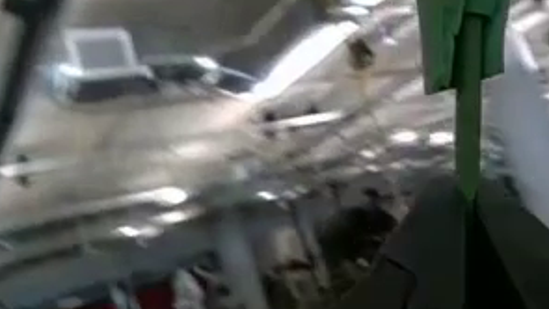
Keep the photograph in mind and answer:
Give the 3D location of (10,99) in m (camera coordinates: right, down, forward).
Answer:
(-1.267, -0.281, 3.274)

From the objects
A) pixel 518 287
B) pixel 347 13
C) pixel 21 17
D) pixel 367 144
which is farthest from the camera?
pixel 367 144

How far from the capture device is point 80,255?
582.4cm

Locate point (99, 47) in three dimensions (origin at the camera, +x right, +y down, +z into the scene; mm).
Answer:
(-1025, -653, 3874)

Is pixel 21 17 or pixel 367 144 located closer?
pixel 21 17

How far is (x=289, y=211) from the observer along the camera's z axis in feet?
18.785

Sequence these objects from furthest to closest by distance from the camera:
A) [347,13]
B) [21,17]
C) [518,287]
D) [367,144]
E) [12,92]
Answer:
1. [367,144]
2. [347,13]
3. [12,92]
4. [21,17]
5. [518,287]

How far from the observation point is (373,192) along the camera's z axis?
5596 millimetres

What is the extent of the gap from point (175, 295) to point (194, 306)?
0.192 meters

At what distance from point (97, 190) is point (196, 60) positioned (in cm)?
203.1

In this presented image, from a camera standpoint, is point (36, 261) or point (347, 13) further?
point (36, 261)

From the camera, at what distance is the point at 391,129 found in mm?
5436

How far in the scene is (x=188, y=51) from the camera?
439.4 cm

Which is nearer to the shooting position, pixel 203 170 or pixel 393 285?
pixel 393 285

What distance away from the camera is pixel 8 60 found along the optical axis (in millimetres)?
2950

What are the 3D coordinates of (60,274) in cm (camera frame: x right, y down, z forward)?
(-179.3, 102.0, 580.0)

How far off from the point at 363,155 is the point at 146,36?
235.6cm

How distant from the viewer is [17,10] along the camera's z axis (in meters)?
2.594

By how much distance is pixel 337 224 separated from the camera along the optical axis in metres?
5.608

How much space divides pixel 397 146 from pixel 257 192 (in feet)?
4.503

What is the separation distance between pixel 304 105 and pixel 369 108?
2.008 ft

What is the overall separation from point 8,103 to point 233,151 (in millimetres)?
2780

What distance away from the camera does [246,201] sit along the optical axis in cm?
580.4
